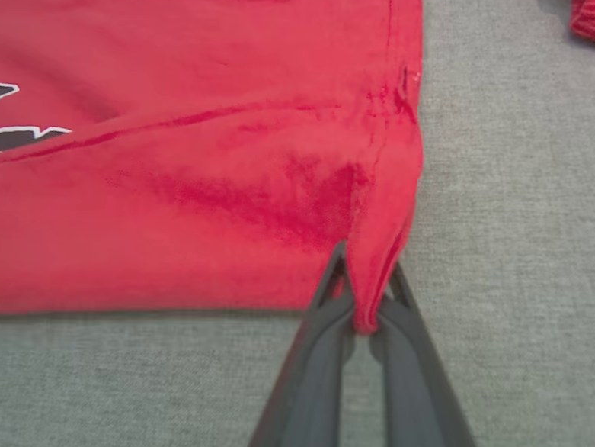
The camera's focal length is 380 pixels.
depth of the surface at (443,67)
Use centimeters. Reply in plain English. Looking through the camera, the surface at (443,67) is about 17.1 cm away.
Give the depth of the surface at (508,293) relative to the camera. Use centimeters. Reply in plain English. The surface at (508,293) sits 11.9 cm from the camera.
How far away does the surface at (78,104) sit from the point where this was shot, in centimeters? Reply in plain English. The surface at (78,104) is at a depth of 19.9 cm.
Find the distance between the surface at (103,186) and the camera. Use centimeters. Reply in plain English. The depth of the surface at (103,186) is 16.0 cm.
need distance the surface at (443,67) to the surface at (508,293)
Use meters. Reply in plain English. The distance of the surface at (443,67) from the surface at (508,293) is about 0.112 m.
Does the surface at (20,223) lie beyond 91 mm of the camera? yes
